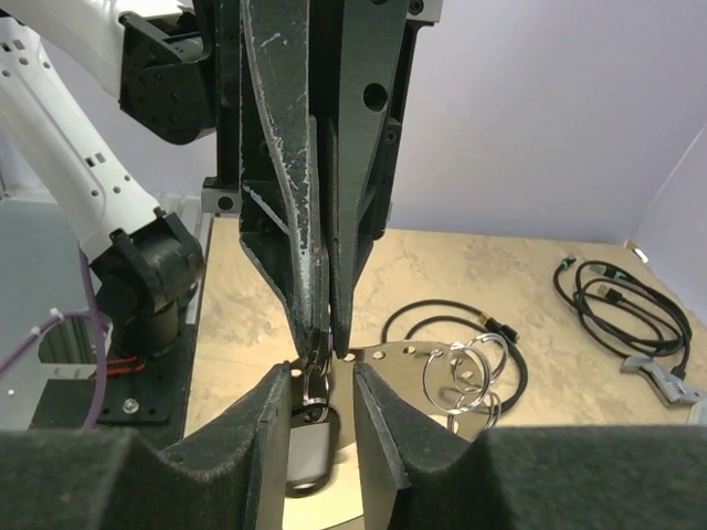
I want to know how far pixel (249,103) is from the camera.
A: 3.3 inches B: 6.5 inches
B
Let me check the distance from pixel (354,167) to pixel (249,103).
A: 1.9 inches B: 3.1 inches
A
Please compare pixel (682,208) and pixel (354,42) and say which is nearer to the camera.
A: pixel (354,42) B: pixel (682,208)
A
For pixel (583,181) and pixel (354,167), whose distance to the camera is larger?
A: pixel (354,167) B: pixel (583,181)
B
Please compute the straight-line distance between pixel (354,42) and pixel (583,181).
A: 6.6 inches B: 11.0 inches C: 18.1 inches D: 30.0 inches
D
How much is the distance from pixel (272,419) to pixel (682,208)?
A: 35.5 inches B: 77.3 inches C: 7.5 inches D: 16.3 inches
A
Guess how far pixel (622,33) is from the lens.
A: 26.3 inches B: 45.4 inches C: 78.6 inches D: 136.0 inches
A
